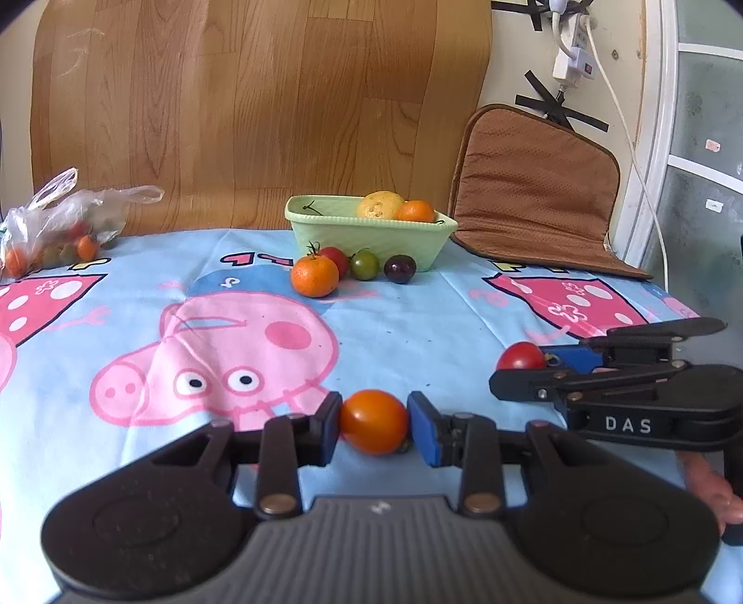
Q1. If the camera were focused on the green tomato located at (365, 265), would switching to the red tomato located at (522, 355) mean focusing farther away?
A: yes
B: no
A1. B

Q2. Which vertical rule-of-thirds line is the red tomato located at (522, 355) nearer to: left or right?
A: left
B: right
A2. B

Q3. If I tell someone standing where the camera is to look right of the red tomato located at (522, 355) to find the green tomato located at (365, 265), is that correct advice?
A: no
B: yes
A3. A

